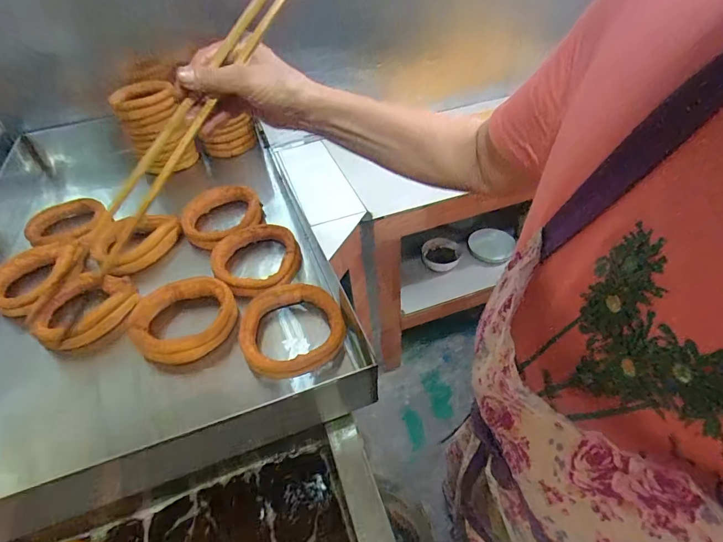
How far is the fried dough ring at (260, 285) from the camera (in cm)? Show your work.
Edges: (214, 276), (297, 242)
Real size: about 16.8 cm
Apparent size = sqrt((297 - 214)^2 + (276 - 242)^2) = 90 px
Focal length: about 400 px
Distance from the camera = focal length * real size / apparent size = 400 * 16.8 / 90 = 74.7 cm
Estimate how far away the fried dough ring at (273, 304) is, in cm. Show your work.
Edges: (238, 331), (346, 331)
Real size: about 17.1 cm
Apparent size = 346 - 238 = 108 px
Distance from the camera = focal length * real size / apparent size = 400 * 17.1 / 108 = 63.3 cm
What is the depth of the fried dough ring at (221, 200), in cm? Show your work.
Edges: (183, 234), (256, 193)
Real size: about 18.3 cm
Apparent size = sqrt((256 - 183)^2 + (234 - 193)^2) = 84 px
Distance from the camera = focal length * real size / apparent size = 400 * 18.3 / 84 = 87.1 cm
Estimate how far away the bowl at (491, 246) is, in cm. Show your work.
Edges: (467, 246), (515, 246)
Real size: about 17.9 cm
Apparent size = 515 - 467 = 48 px
Distance from the camera = focal length * real size / apparent size = 400 * 17.9 / 48 = 149.2 cm
